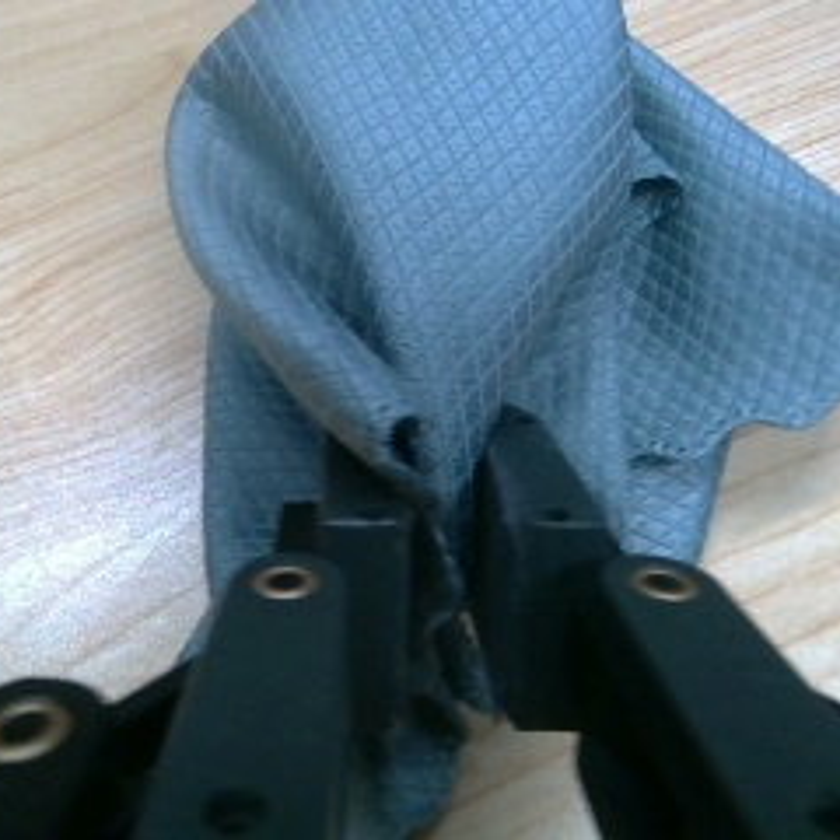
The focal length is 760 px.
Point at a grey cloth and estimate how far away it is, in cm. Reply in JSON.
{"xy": [495, 225], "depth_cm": 8.9}
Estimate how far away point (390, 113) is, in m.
0.09
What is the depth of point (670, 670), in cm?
5.8
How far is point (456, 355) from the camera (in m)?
0.09
